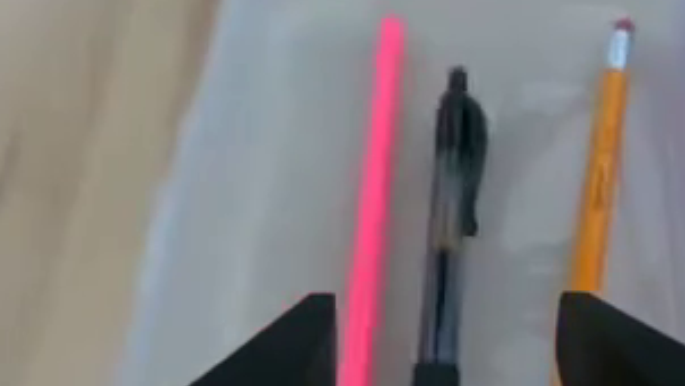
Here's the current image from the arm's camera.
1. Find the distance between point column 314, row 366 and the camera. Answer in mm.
That's 83 millimetres.
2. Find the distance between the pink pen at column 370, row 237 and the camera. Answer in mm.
That's 195 millimetres.
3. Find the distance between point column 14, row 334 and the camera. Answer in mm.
That's 199 millimetres.
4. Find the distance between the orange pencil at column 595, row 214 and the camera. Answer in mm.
That's 191 millimetres.
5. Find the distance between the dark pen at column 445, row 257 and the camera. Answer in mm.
That's 188 millimetres.
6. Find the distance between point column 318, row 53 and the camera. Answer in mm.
That's 232 millimetres.
